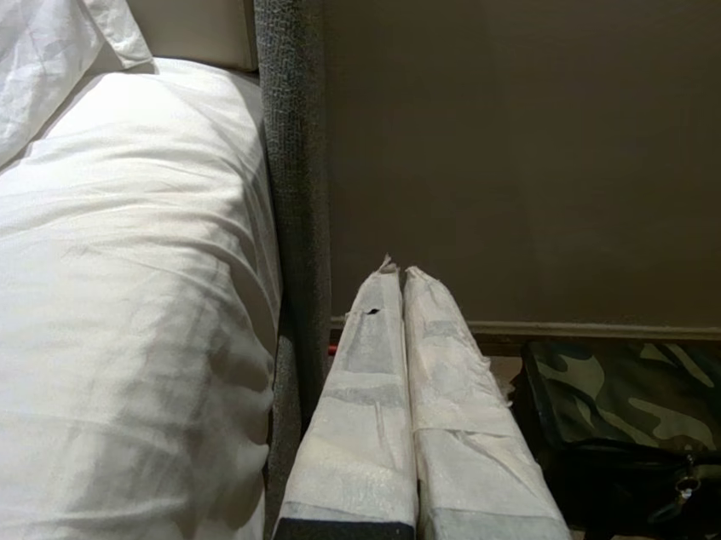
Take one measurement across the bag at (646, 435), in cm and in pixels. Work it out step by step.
True span ≈ 27.5 cm
Edge pixels: (637, 534), (656, 343)
Span in pixels = √((656 - 637)² + (534 - 343)²) = 192 px
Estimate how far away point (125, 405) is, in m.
0.261
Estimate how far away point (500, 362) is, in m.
1.027
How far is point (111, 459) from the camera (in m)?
0.242
